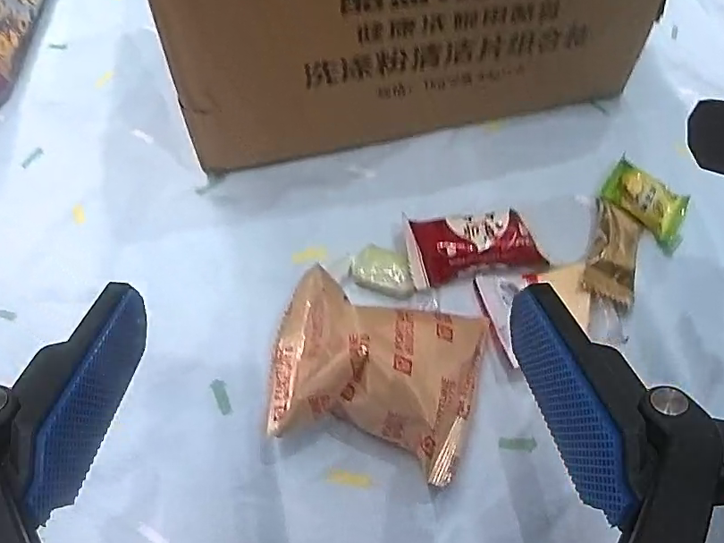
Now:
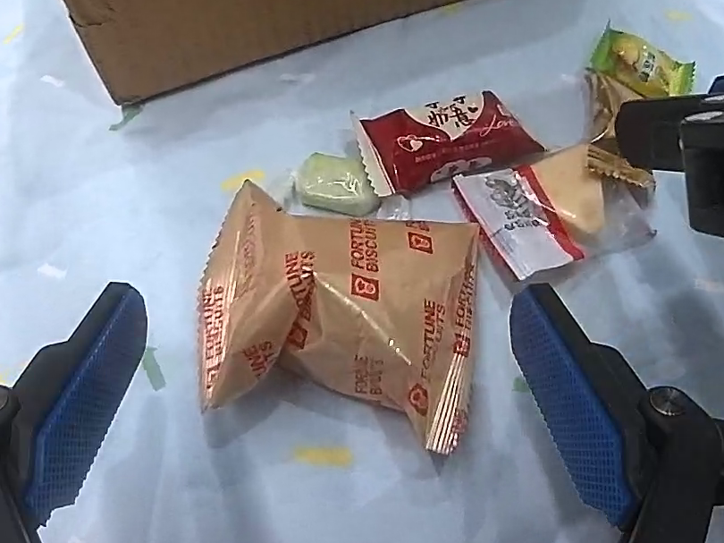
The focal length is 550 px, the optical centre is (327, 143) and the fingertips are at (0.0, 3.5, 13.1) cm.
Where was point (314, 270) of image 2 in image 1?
[368, 348]
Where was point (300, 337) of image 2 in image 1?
[350, 394]
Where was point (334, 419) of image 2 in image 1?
[365, 454]
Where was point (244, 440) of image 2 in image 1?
[292, 462]
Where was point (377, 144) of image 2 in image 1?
[421, 245]
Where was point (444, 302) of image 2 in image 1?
[456, 379]
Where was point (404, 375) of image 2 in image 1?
[420, 428]
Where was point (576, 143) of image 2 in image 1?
[577, 261]
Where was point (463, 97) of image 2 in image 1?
[493, 214]
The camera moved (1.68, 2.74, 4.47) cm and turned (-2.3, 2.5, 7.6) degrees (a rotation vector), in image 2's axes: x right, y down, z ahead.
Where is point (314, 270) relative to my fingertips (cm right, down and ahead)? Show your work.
Same point in image 1: (368, 348)
Lens distortion: too large to triangulate
Depth by eye ≈ 12.2 cm
Right of the camera = (x - centre x) · depth / focal length = (314 - 327) · 12.2 / 550 = -0.3 cm
Down from the camera = (y - centre y) · depth / focal length = (270 - 143) · 12.2 / 550 = 2.8 cm
From the fingertips = (right, down, depth) - fingertips = (-0.3, 2.8, 12.2) - (0.0, 3.5, 13.1) = (-0.3, -0.7, -0.9) cm
Would the fingertips close on that exact spot? yes
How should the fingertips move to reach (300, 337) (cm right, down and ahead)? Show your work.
Same point in image 1: (350, 394)
Lens distortion: too large to triangulate
Depth by eye ≈ 12.4 cm
Right of the camera ≈ -0.6 cm
Down from the camera ≈ 4.6 cm
From the fingertips = (right, down, depth) - fingertips = (-0.6, 4.6, 12.4) - (0.0, 3.5, 13.1) = (-0.6, 1.1, -0.7) cm
Would the fingertips close on that exact spot? yes
